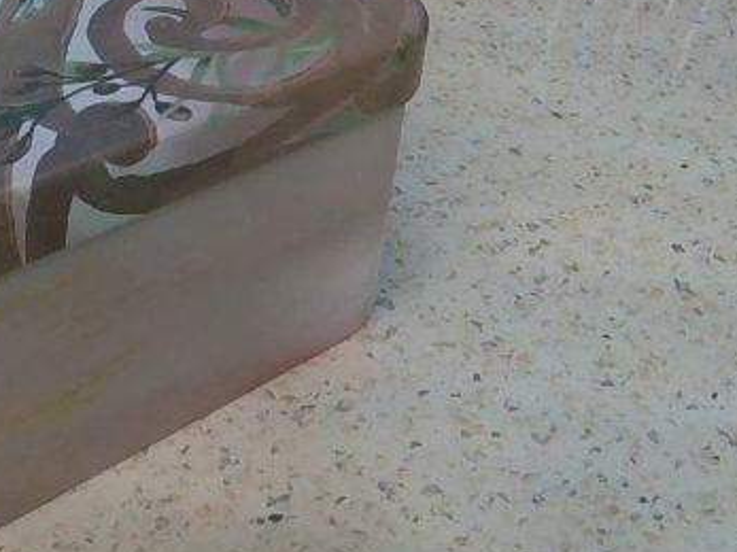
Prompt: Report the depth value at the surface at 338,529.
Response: Approximately 177 mm

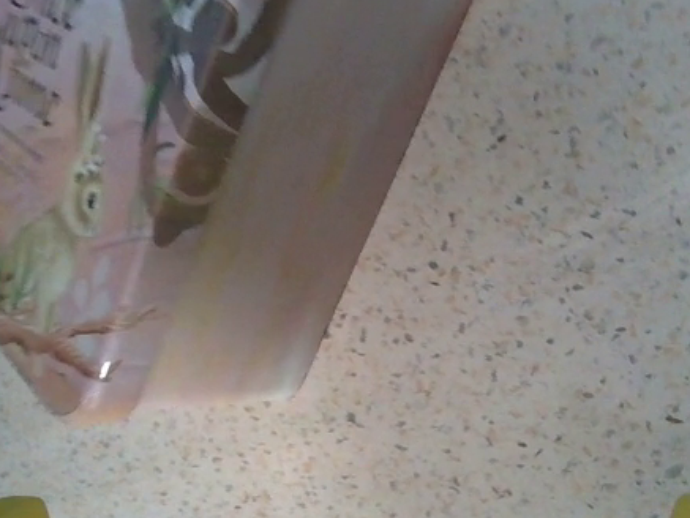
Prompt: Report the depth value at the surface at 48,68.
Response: Approximately 189 mm

